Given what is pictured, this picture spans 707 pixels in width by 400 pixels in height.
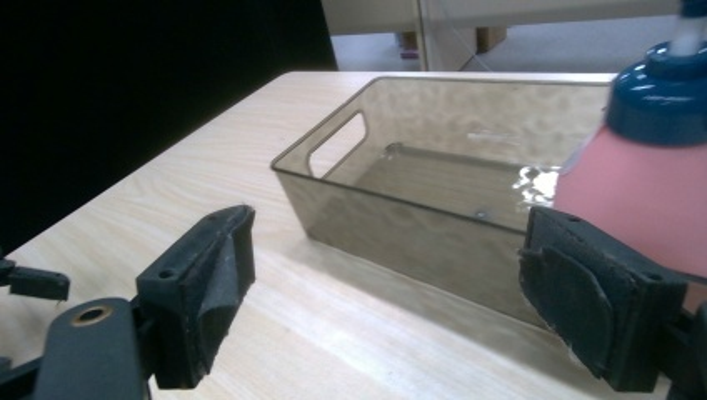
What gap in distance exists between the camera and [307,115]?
51.4cm

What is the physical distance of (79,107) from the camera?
3.001ft

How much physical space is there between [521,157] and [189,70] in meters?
1.16

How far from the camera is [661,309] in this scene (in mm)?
63

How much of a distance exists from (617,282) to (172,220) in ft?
1.34

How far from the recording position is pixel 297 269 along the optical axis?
292 mm

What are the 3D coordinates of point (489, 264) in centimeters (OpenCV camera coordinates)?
(7.2, 3.4, 19.2)

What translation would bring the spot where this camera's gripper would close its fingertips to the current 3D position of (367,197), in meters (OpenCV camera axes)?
(0.000, -0.008, 0.105)

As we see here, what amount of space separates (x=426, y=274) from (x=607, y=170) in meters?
0.13

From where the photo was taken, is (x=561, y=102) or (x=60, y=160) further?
(x=60, y=160)

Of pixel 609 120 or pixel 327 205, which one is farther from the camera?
pixel 327 205

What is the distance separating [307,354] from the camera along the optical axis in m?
0.23

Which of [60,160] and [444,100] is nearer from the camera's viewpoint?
[444,100]

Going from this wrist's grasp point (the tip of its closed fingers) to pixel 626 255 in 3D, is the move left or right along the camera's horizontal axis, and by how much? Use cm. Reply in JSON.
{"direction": "right", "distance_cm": 4.4}

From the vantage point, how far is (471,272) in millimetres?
207

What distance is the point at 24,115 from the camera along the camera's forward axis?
823 millimetres

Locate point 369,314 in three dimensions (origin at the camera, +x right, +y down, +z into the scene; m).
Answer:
(0.011, 0.077, 0.244)

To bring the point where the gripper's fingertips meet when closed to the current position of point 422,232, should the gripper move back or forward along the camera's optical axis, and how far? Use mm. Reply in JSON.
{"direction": "forward", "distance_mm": 96}

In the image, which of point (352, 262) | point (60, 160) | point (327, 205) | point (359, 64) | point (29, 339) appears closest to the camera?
point (327, 205)

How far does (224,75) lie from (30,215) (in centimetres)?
71.7

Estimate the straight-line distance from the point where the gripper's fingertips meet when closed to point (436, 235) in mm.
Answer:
99

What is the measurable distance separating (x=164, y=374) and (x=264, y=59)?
153.7cm

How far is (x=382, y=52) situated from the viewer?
260.9cm

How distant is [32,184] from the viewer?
0.86 metres

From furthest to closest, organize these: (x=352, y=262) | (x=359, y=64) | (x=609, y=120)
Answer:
(x=359, y=64)
(x=352, y=262)
(x=609, y=120)

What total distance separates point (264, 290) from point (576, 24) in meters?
2.61

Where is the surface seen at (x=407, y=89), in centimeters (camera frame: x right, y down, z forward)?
(5.1, -10.4, 33.9)
